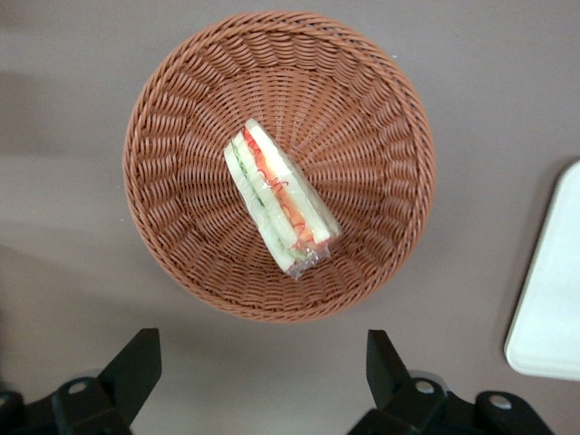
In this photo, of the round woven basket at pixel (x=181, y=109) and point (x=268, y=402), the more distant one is point (x=268, y=402).
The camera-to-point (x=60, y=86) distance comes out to thirty-six centimetres.
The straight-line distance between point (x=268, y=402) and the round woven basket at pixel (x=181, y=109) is thirty-eight centimetres.
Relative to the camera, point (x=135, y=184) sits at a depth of thirty-three centimetres.
